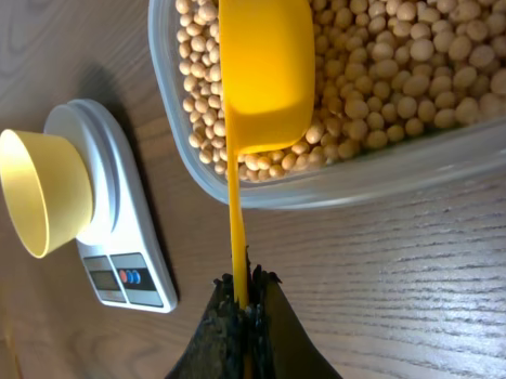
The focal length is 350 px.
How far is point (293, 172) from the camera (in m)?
0.135
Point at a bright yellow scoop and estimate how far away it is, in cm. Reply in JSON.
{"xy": [285, 97], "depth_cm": 11.6}
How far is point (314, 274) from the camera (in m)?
0.216
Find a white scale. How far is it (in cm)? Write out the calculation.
Position in the image: (121, 256)
Opposite edges: (74, 101), (138, 309)
Size in the image = √((138 - 74)² + (309 - 101)²) = 218 px
Physical size ≈ 21.3 cm
Depth = focal length × physical size / size in the image = 350 × 21.3 / 218 = 34.2 cm
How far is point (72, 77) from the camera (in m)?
0.388
